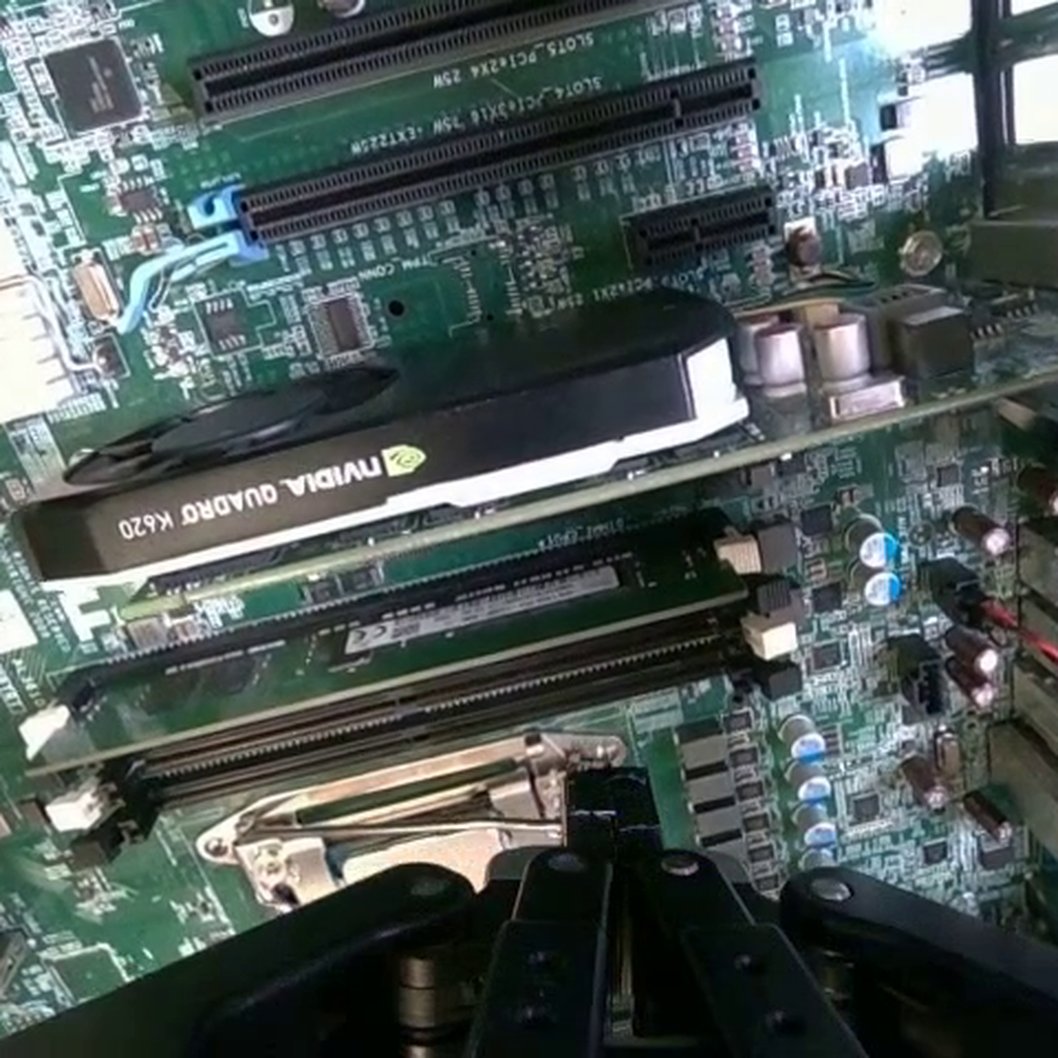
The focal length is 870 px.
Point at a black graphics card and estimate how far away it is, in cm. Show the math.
Position in the image: (488, 417)
Edge pixels: (21, 535), (728, 352)
Size in the image = √((728 - 21)² + (535 - 352)²) = 730 px
True size ≈ 8.5 cm
Depth = focal length × true size / size in the image = 870 × 8.5 / 730 = 10.1 cm
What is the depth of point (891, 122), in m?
0.15
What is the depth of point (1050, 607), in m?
0.18
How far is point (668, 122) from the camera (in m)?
0.14
